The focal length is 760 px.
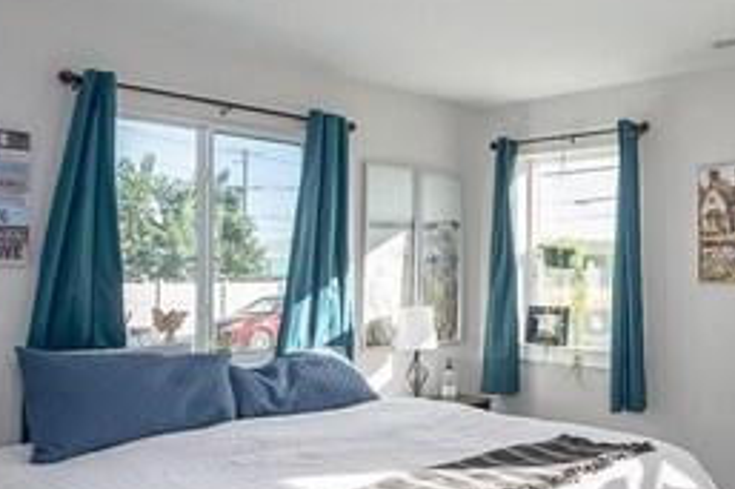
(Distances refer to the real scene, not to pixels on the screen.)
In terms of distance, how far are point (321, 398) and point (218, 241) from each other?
98 cm

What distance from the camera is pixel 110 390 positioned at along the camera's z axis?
3254mm

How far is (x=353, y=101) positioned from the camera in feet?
15.3

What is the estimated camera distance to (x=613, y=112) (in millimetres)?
4444

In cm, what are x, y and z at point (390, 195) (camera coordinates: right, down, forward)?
(19, -30, 481)

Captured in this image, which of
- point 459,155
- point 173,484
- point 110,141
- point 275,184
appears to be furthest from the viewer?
point 459,155

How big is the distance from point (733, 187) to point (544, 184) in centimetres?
137

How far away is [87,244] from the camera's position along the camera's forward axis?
11.8 feet

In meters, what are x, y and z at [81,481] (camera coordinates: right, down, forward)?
(-0.87, 0.77, 2.70)

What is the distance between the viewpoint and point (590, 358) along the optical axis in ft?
14.9

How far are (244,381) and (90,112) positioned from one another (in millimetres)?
1333

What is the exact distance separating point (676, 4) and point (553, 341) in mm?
2332

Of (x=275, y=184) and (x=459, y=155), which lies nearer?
(x=275, y=184)

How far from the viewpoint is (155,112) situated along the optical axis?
398cm

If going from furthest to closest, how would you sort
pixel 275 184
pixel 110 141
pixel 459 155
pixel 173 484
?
1. pixel 459 155
2. pixel 275 184
3. pixel 110 141
4. pixel 173 484

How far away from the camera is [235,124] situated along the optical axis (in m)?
4.20

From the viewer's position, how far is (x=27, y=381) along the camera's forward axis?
10.7 feet

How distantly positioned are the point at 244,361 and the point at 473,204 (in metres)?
1.92

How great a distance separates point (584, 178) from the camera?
4.68 meters

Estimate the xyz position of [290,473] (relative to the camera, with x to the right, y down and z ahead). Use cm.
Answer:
(-23, 78, 268)

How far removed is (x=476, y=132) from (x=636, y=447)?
115 inches

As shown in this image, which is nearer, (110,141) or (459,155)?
(110,141)
